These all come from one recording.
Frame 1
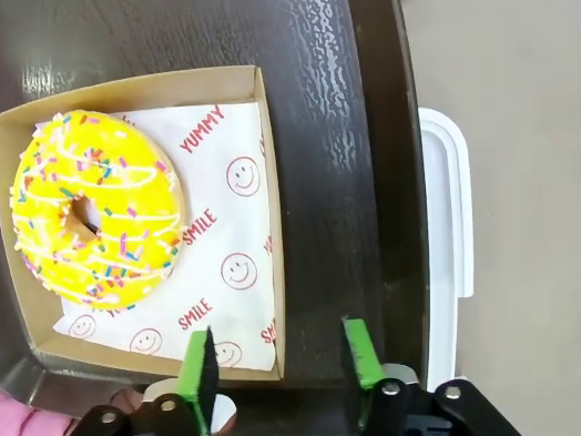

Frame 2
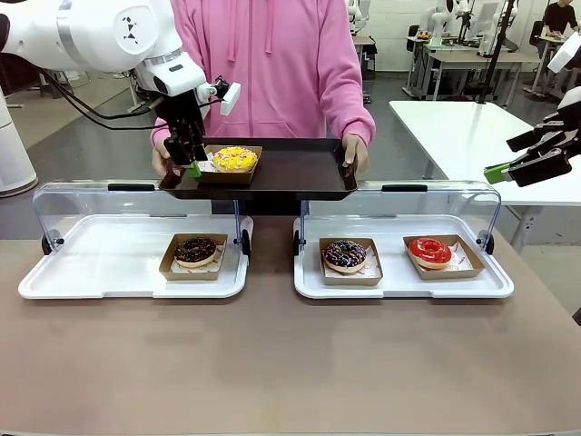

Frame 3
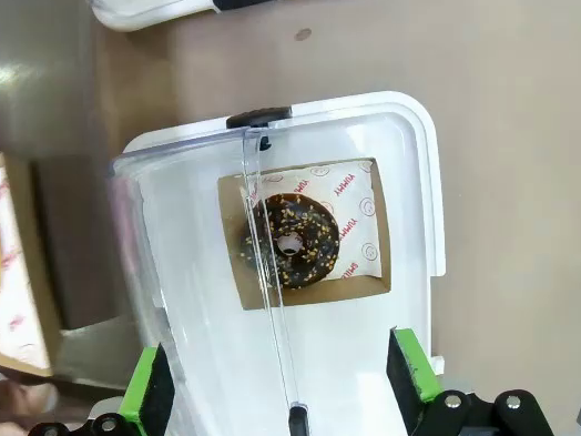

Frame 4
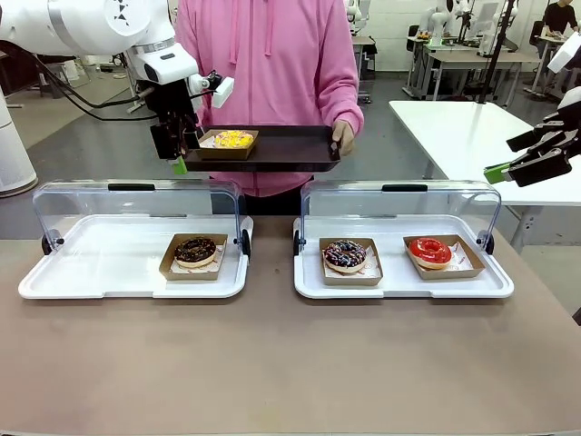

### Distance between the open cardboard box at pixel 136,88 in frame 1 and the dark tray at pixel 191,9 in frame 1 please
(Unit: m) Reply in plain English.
Roughly 0.045 m.

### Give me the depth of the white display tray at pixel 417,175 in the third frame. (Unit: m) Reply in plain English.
The depth is 0.360 m.

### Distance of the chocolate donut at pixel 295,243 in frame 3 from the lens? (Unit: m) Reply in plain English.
The camera is 0.368 m from the chocolate donut at pixel 295,243 in frame 3.

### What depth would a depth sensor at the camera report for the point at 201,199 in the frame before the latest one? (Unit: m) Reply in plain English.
That's 0.391 m.

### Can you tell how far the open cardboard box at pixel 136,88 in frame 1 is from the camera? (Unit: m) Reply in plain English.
Its depth is about 0.149 m.

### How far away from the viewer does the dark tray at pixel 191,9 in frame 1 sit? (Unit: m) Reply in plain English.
Roughly 0.157 m.

